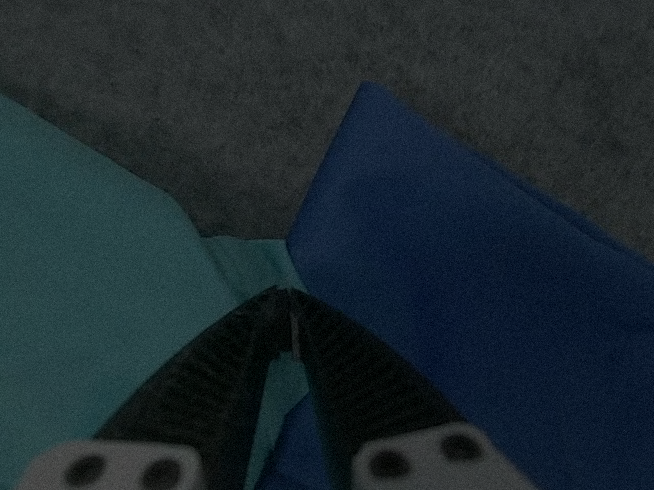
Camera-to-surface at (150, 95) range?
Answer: roughly 0.146m
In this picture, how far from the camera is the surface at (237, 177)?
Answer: roughly 0.154m
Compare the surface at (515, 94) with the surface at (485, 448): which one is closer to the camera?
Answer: the surface at (485, 448)
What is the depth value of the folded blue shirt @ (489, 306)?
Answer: roughly 0.148m
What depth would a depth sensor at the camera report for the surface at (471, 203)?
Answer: roughly 0.139m
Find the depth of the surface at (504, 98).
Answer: roughly 0.159m
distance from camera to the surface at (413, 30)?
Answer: roughly 0.152m
